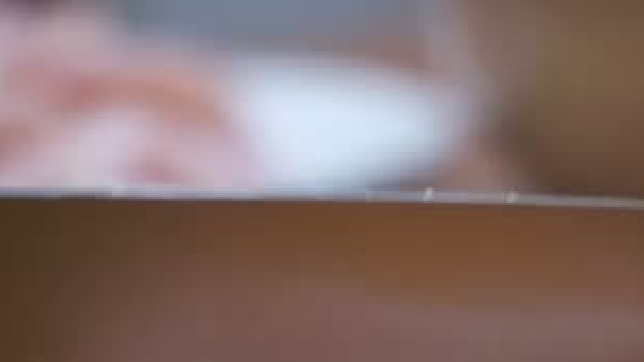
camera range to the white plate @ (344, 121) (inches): 28.8
